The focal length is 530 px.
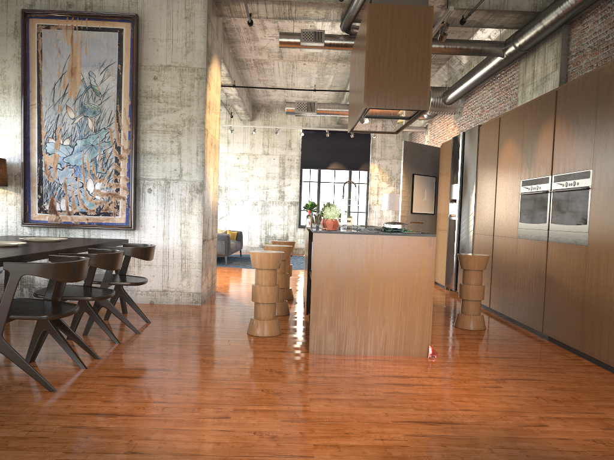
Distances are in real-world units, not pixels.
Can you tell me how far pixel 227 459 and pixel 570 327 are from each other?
4362 millimetres

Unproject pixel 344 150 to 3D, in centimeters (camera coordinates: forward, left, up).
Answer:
(1897, -134, 345)

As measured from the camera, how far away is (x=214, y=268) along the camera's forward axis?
928cm

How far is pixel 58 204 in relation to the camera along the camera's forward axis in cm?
781

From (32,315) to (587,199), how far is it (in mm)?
5349

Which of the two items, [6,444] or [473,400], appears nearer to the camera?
[6,444]

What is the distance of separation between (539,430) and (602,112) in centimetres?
341

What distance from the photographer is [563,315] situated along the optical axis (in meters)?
5.97

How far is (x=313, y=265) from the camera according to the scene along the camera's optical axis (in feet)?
17.6

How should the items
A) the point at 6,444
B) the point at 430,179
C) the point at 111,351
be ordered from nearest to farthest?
the point at 6,444
the point at 111,351
the point at 430,179

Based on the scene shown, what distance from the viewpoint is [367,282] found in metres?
5.38

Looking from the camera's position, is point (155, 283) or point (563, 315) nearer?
point (563, 315)

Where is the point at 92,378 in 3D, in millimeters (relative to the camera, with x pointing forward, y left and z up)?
(4392, 1771, -1090)

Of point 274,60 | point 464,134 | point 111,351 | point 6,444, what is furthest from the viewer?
point 274,60

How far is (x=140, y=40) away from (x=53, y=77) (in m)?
1.36

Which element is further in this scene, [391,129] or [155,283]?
[155,283]

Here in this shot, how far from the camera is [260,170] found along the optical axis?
19.0 meters

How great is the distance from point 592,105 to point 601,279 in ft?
5.98

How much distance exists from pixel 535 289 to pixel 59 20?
24.7 feet

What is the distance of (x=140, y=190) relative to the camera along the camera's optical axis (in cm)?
788

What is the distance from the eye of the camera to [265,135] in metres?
18.9

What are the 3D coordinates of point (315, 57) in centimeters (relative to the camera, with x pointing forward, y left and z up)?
(1302, -21, 464)

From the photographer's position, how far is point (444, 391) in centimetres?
437
